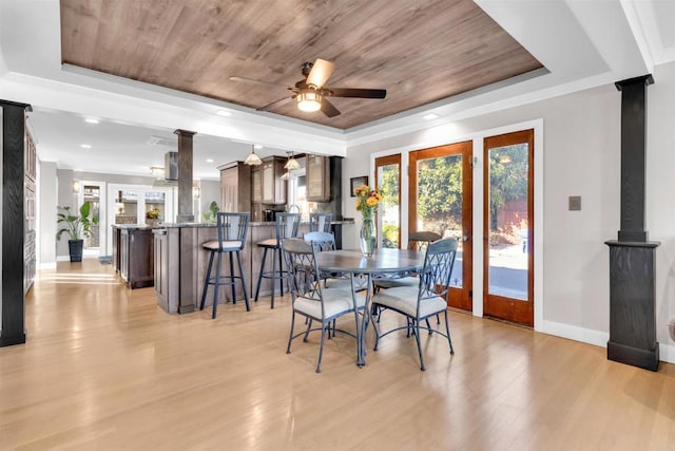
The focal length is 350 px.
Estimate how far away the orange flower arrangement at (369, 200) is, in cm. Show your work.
Endpoints: (367, 185), (367, 219)
Actual span ≈ 30.5 cm
Span in pixels = 219 − 185 = 34 px
Depth = focal length × actual span / span in pixels = 350 × 30.5 / 34 = 314.0 cm
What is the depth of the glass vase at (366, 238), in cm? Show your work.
Endpoints: (368, 216), (368, 256)
Actual span ≈ 35.9 cm
Span in pixels = 256 − 216 = 40 px
Depth = focal length × actual span / span in pixels = 350 × 35.9 / 40 = 314.1 cm
